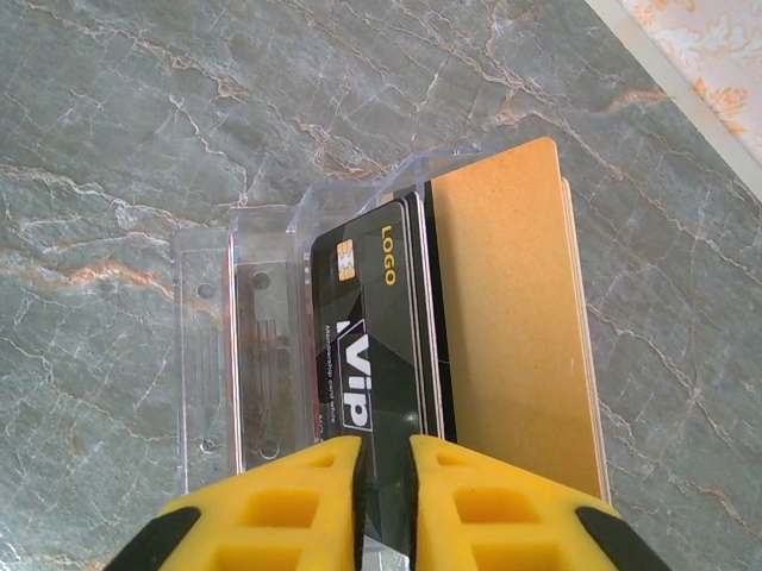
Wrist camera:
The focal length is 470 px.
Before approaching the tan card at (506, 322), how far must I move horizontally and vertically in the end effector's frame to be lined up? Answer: right: 25 mm and up: 23 mm
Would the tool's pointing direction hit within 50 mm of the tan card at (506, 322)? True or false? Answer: true
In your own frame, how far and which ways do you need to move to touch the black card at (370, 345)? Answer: left: 4 mm, up: 7 mm and forward: 29 mm
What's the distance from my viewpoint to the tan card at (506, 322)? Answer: 96 mm
